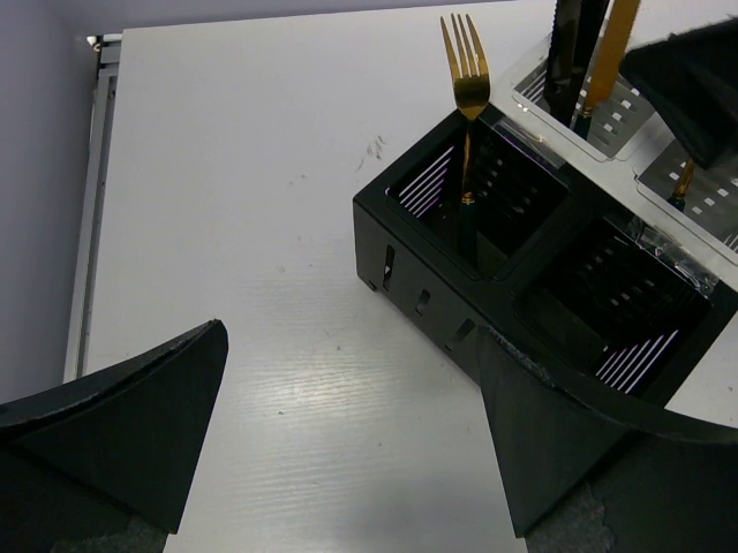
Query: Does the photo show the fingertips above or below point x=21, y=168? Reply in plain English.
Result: In the photo, the fingertips are below point x=21, y=168.
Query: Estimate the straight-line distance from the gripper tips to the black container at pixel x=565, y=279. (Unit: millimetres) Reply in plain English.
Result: The black container at pixel x=565, y=279 lies roughly 224mm from the fingertips.
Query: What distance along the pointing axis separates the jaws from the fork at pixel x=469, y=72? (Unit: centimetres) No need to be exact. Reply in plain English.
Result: In the pointing direction, the distance still to close between the jaws and the fork at pixel x=469, y=72 is 17cm.
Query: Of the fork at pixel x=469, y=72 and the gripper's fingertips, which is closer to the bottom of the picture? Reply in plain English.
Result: The gripper's fingertips are closer to the bottom edge than the fork at pixel x=469, y=72.
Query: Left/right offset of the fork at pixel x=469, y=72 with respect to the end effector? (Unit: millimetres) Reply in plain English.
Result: The TCP must translate sideways to align with the fork at pixel x=469, y=72, by 62mm to the right.
